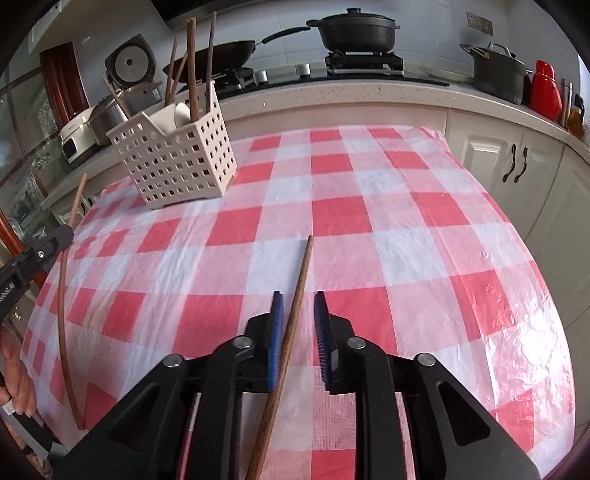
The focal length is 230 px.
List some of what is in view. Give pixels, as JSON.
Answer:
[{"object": "held chopstick", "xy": [61, 295]}]

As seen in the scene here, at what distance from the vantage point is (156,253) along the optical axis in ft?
0.766

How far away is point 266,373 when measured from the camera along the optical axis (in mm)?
67

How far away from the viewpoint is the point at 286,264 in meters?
0.194

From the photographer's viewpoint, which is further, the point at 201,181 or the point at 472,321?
the point at 201,181

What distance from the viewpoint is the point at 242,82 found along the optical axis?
521 mm

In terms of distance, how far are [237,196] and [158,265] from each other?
13.0 centimetres

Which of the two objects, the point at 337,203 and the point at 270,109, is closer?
the point at 337,203

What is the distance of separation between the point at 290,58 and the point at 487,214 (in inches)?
36.81

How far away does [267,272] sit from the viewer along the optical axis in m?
0.191

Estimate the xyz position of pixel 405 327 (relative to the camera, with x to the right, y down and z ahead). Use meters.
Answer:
(0.076, 0.058, 0.138)

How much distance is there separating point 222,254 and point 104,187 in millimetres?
636

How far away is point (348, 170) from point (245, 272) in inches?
7.44

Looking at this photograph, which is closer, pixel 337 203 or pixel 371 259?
pixel 371 259

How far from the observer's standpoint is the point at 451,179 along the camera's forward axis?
0.244 metres

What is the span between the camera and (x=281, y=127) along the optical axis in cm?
41.9

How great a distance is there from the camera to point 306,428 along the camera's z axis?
104 millimetres

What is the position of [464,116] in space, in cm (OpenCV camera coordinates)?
(38.5, -29.3, 35.2)
